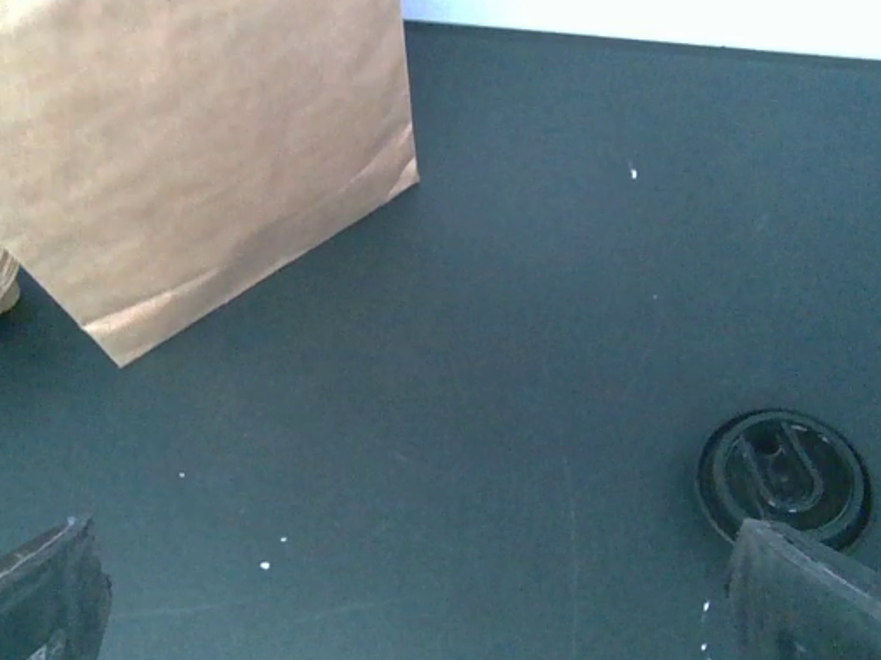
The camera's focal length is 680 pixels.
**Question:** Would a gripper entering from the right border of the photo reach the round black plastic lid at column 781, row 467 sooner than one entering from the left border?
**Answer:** yes

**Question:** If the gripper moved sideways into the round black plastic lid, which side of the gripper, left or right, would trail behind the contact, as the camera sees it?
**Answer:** left

